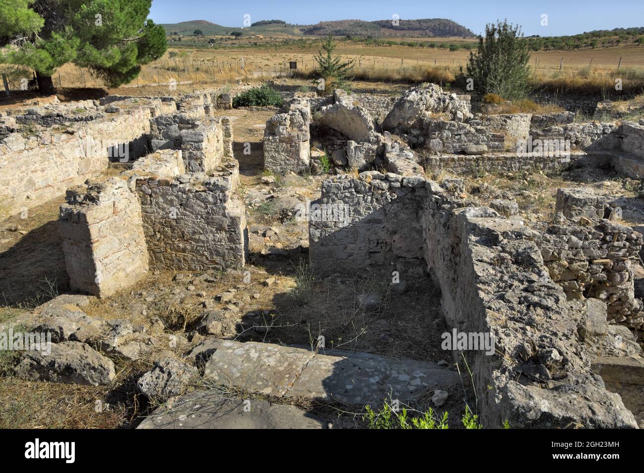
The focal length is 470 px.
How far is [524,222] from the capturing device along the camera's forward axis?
5.54 m

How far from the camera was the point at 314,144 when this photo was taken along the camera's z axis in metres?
14.4

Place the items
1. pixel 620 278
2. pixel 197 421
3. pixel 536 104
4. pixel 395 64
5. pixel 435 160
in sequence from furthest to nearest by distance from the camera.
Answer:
pixel 395 64 → pixel 536 104 → pixel 435 160 → pixel 620 278 → pixel 197 421

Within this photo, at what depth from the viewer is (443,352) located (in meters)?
4.88

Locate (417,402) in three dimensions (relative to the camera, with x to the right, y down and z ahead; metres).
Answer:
(0.73, 1.27, 3.61)

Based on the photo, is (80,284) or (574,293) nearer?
(574,293)

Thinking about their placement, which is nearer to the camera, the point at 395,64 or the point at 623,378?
the point at 623,378

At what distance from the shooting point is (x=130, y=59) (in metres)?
22.5

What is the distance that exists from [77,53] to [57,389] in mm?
20672

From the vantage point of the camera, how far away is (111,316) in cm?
595

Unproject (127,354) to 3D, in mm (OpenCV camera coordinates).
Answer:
(-1831, 1110, 4441)

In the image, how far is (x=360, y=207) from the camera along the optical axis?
6.75 metres

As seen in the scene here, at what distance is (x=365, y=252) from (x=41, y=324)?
4144mm

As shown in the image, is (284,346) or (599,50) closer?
(284,346)

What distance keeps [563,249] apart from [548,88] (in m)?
22.0

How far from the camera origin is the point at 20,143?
32.7 feet

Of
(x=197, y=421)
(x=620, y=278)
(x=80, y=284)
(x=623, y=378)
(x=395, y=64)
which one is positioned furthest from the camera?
(x=395, y=64)

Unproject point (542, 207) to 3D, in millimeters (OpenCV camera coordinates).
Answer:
(4816, -634, 10344)

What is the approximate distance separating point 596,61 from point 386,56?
730 inches

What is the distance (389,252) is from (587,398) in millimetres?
4282

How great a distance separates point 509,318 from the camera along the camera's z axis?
138 inches

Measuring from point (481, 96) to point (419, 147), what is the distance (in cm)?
888

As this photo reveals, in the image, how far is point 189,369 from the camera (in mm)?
4004
